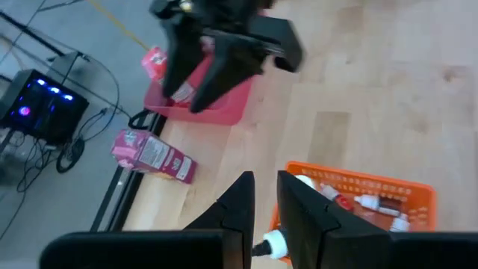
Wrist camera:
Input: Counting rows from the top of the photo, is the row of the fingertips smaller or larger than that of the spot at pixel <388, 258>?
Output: Smaller.
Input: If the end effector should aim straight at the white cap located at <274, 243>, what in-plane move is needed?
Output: 1.0 inches right, then 5.3 inches down.
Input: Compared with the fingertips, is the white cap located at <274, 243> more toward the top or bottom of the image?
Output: Bottom.
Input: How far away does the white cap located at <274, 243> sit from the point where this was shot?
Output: 9.8 inches.
